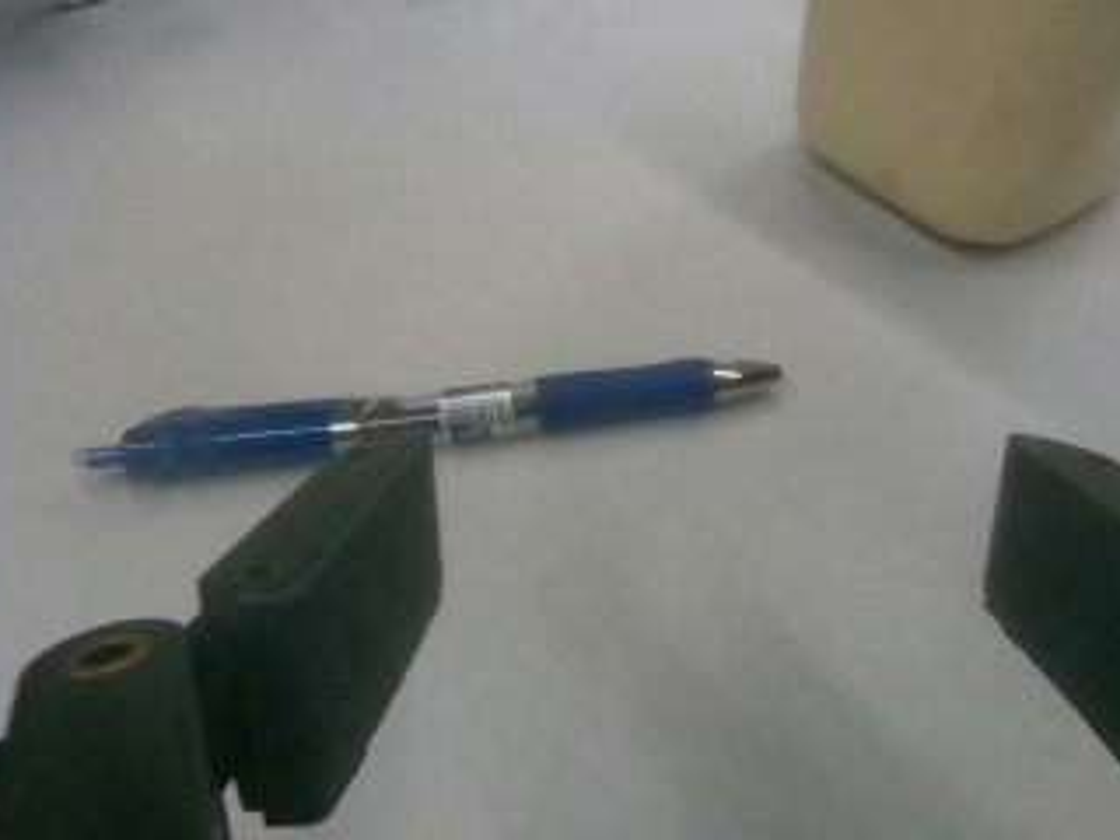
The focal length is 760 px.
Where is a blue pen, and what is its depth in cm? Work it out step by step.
Pixel: (194, 442)
Opposite edges: (78, 454), (771, 383)
Size in the image = sqrt((771 - 78)^2 + (454 - 383)^2) = 697 px
Real size ≈ 14.7 cm
Distance from the camera = focal length * real size / size in the image = 760 * 14.7 / 697 = 16.0 cm
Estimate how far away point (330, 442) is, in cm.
15.7
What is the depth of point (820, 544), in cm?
15.1
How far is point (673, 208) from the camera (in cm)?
21.7
